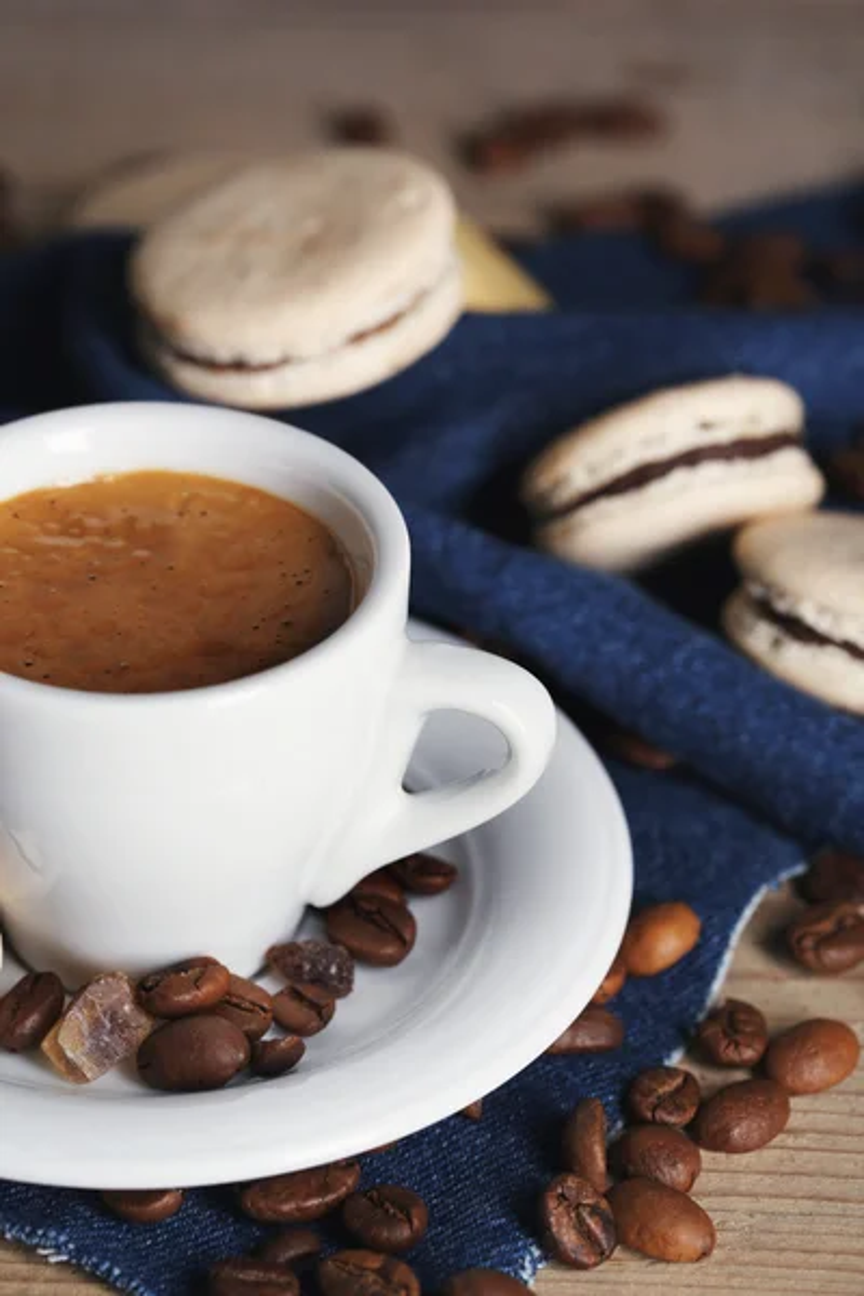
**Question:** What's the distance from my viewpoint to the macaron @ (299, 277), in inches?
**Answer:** 14.0 in

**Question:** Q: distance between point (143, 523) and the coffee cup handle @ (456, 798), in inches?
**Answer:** 1.8 in

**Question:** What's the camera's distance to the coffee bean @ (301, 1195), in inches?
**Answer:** 10.9 in

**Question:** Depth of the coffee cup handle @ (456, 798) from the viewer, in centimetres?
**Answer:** 29.5 cm

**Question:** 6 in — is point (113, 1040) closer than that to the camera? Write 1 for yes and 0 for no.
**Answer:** 0

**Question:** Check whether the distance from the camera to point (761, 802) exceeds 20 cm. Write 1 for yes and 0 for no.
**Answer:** 1

